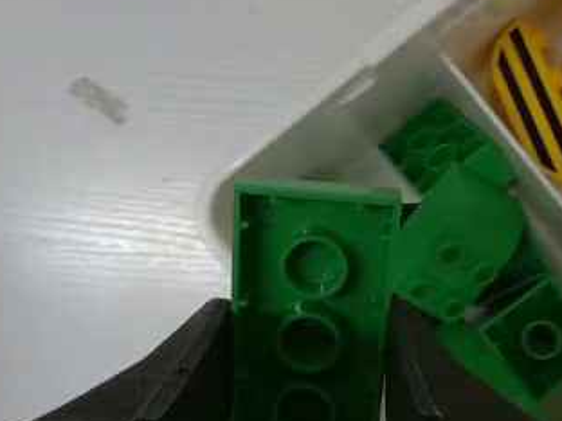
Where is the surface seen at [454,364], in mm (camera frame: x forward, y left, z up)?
(103, -26, -23)

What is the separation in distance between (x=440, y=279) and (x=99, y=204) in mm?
160

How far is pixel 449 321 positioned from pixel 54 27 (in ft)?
0.719

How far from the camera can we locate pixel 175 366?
0.348 ft

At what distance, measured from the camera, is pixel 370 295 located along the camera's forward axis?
137mm

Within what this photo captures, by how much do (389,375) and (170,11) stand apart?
0.234 metres

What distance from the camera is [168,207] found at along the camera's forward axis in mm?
313

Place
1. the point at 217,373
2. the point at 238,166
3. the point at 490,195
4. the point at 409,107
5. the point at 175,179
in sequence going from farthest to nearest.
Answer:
1. the point at 175,179
2. the point at 409,107
3. the point at 490,195
4. the point at 238,166
5. the point at 217,373

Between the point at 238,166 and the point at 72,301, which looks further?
the point at 72,301

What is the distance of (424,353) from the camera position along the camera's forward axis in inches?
4.27

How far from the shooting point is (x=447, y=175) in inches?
9.53

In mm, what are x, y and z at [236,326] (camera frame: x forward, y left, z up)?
(138, 8, -23)

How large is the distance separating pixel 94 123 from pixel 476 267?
0.182 m

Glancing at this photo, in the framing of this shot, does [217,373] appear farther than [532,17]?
No

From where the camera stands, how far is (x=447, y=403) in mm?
88

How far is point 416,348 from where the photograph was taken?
0.111 m

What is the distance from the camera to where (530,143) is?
0.246m

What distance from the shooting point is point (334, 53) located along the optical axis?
0.987ft

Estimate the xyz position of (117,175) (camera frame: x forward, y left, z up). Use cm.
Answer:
(31.9, 7.1, 1.5)

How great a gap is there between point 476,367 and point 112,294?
0.535ft

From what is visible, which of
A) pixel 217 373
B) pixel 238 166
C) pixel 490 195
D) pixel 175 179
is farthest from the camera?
pixel 175 179

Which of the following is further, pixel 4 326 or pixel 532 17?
pixel 4 326

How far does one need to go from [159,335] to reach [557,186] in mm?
179
